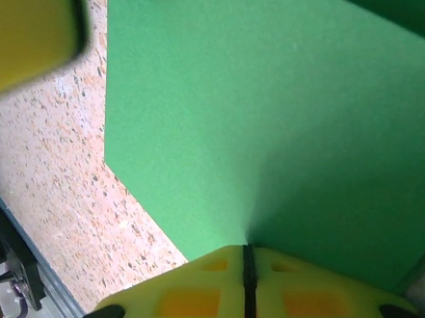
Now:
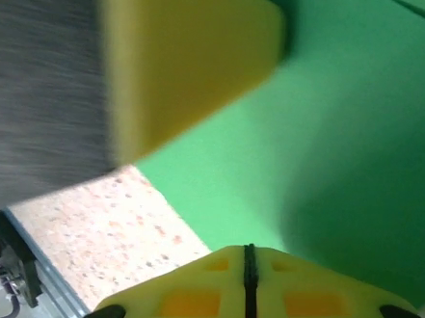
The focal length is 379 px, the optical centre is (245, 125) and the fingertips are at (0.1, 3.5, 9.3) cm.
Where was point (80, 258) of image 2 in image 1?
[72, 260]
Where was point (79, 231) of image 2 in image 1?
[68, 233]
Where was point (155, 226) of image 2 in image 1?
[131, 226]
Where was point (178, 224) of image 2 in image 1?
[150, 224]
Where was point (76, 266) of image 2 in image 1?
[70, 268]
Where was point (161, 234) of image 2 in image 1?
[137, 234]
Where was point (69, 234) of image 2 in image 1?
[61, 236]
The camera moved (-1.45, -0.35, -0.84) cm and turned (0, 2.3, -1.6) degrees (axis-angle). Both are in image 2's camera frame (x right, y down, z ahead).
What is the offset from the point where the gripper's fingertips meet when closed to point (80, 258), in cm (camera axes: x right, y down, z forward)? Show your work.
Match in image 1: (72, 260)
Lens distortion: small
Without the rotation = (72, 260) rotated by (0, -2.3, 1.6) degrees = (49, 257)
Parallax in x = 49 − 80 = -31 px
Pixels from centre = 49 − 245 = -196 px
Depth = (focal length × move right − pixels from centre × move ahead) ÷ parallax = (379 × (-1.45) − (-196) × (-0.84)) ÷ (-31) = (-549.55 − 164.64) ÷ (-31) = -714.19 ÷ (-31) = 23.0 cm
Right of the camera ≈ -10.2 cm
Down from the camera ≈ 8.2 cm
Offset = (right, down, depth) − fingertips = (-10.2, 8.2, 23.0) − (0.1, 3.5, 9.3) = (-10.3, 4.7, 13.7) cm
If I closed now, would that point be between the fingertips? no
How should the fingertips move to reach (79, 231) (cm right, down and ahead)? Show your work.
Match in image 1: (68, 233)
Lens distortion: small
Without the rotation = (68, 233) rotated by (0, -2.3, 1.6) degrees = (46, 230)
Parallax in x = 46 − 79 = -33 px
Pixels from centre = 46 − 245 = -199 px
Depth = (focal length × move right − pixels from centre × move ahead) ÷ parallax = (379 × (-1.45) − (-199) × (-0.84)) ÷ (-33) = (-549.55 − 167.16) ÷ (-33) = -716.71 ÷ (-33) = 21.7 cm
Right of the camera ≈ -9.6 cm
Down from the camera ≈ 6.2 cm
Offset = (right, down, depth) − fingertips = (-9.6, 6.2, 21.7) − (0.1, 3.5, 9.3) = (-9.7, 2.7, 12.4) cm
If I closed now, would that point be between the fingertips? no
